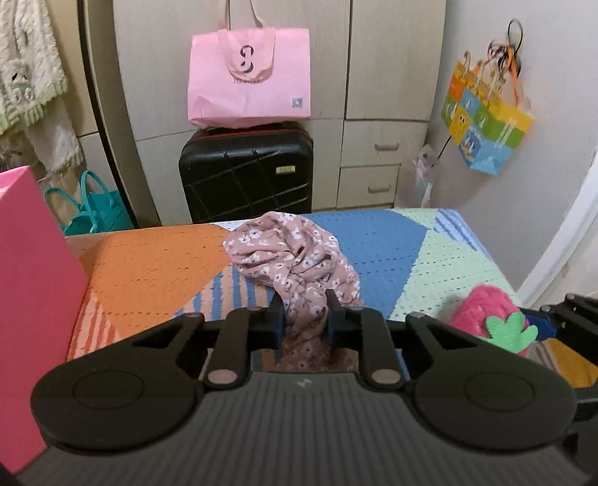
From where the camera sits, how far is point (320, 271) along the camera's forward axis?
0.144 meters

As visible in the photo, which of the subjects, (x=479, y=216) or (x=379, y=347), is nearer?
(x=379, y=347)

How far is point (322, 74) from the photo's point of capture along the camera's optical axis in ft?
2.489

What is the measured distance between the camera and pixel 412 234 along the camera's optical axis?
0.239 metres

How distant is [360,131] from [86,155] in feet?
3.548

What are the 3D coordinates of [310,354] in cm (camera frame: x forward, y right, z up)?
(11.6, 0.4, -5.5)

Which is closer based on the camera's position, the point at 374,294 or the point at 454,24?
the point at 374,294

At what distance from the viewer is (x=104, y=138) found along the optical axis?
21.61 inches

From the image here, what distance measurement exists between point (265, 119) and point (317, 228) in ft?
1.971

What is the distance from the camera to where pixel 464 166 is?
0.782m

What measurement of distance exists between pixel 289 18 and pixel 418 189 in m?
0.734

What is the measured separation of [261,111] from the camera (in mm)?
653

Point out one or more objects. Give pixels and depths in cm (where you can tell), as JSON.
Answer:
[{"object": "pink floral cloth", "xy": [295, 254], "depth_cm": 14.8}, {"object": "patchwork table cover", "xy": [374, 243], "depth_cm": 22.9}, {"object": "bright pink box", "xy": [34, 284]}, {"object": "colourful bag", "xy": [486, 120], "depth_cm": 50.7}, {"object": "black suitcase", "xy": [247, 176], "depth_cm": 68.6}, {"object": "pink tote bag", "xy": [249, 75], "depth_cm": 62.0}]

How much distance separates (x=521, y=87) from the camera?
0.452m

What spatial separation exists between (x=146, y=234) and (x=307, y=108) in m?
0.558

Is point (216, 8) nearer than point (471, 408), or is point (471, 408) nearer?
point (471, 408)

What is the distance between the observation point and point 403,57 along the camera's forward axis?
2.457 ft

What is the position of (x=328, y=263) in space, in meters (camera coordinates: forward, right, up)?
(0.148, 0.014, -0.017)
